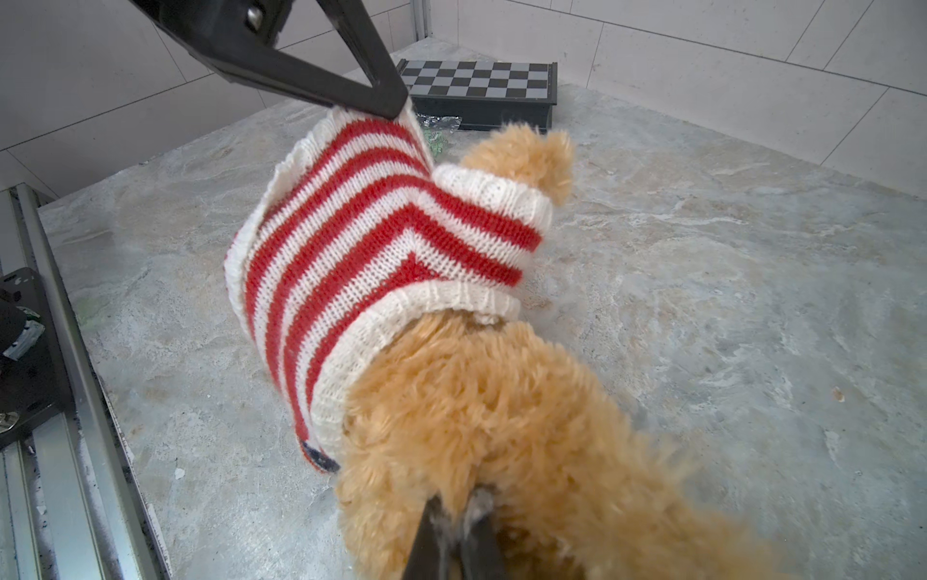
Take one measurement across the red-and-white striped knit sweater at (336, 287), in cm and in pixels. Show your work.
Physical size ≈ 11.0 cm
Endpoints: (259, 353), (474, 170)
Size in the image = √((474 - 259)² + (353 - 170)²) = 282 px
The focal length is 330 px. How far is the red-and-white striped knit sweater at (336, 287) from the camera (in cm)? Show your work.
Distance = focal length · physical size / size in the image = 330 · 11.0 / 282 = 12.9 cm
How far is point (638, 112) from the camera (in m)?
0.48
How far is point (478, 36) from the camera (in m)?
0.65
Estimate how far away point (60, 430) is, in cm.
25.9
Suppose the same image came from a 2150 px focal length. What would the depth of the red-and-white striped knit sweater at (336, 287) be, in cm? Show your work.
Distance = focal length · physical size / size in the image = 2150 · 11.0 / 282 = 83.9 cm
